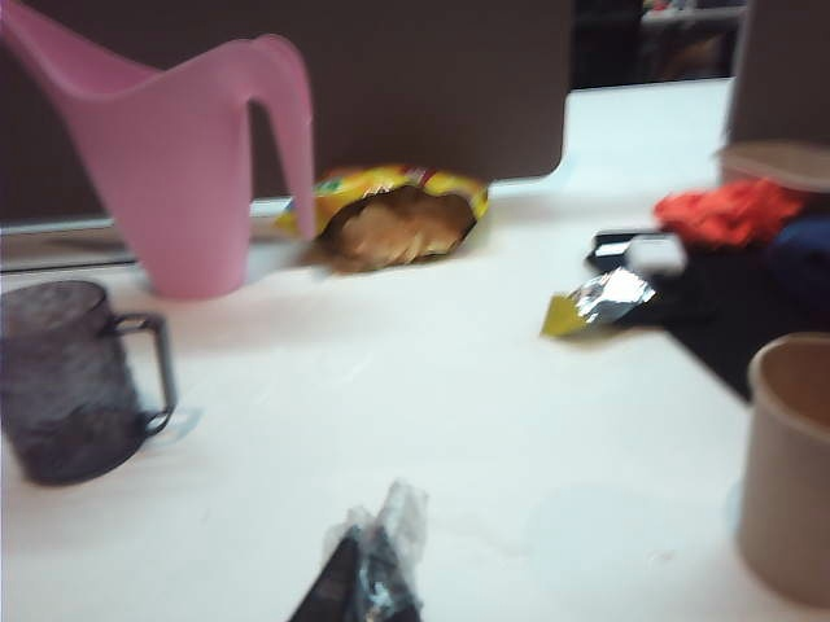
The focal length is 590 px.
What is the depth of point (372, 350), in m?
0.449
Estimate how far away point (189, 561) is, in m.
0.288
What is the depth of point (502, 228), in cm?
65.6
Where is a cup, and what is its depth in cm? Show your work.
Pixel: (71, 381)
Edge pixels: (70, 278), (99, 476)
Apparent span = √((99 − 70)² + (476 − 278)²) = 200 px
True span ≈ 11.9 cm
Depth = focal length × true span ÷ apparent span = 590 × 11.9 ÷ 200 = 35.1 cm
